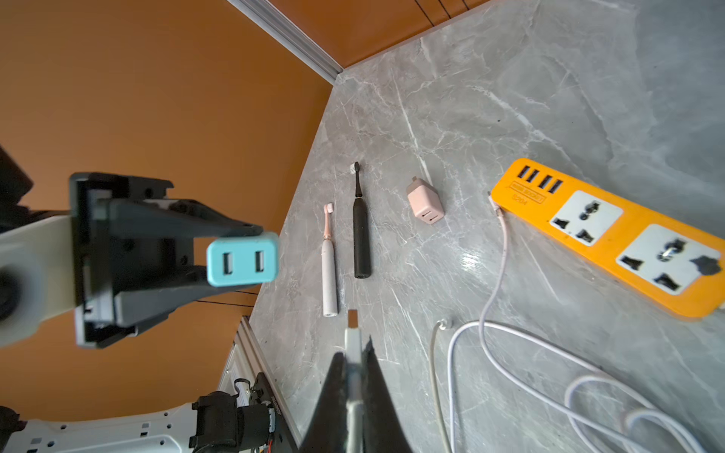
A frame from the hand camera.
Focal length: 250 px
Measure the width of the beige adapter at 424,199 from the image. Roughly is fine.
approximately 0.04 metres
Estimate, in the real 3D scene, the distance from the orange power strip at 648,258 to the black electric toothbrush at 361,233. Roughly is fine.
approximately 0.32 metres
When you look at this photo, can you tell me which of the two, the orange power strip at 648,258 or the black electric toothbrush at 361,233, is positioned farther away from the camera that took it?
the black electric toothbrush
